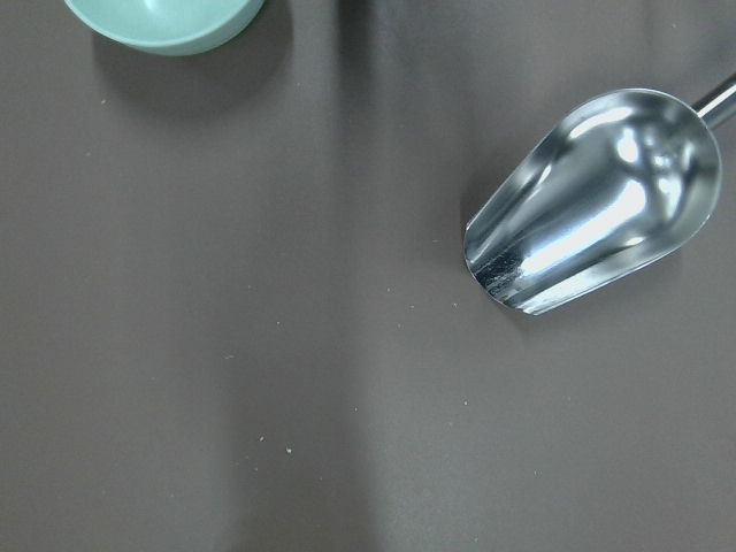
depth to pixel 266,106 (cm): 35
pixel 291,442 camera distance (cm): 35
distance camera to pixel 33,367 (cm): 35
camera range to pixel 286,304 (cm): 35
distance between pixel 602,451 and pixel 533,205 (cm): 16
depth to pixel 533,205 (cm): 32
